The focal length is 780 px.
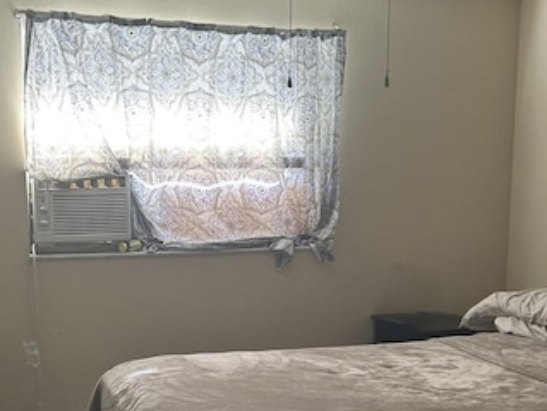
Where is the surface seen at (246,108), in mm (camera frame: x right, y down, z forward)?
(-137, -458, 3811)

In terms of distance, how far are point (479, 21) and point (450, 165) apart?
75 cm

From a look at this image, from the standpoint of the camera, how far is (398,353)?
3312 mm

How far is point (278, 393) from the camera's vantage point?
105 inches

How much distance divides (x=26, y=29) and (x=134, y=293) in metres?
1.30

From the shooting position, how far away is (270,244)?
12.9 feet

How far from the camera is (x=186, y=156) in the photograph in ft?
12.2

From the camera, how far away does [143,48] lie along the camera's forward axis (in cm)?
363

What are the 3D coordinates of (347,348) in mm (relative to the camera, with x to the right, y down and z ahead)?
(314, 616, 3372)

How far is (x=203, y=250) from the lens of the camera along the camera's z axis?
12.4ft

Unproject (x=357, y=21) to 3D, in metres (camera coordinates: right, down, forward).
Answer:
(0.41, -0.91, 4.07)

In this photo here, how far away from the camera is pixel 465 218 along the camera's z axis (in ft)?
14.2

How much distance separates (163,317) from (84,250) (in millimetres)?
506

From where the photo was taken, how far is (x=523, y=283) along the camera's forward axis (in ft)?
14.2

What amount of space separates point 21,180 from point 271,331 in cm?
145

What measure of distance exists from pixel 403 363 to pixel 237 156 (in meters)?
1.29

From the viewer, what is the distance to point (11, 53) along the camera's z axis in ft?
11.3

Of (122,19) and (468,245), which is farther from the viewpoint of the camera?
(468,245)

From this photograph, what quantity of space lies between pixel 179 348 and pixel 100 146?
3.45 feet
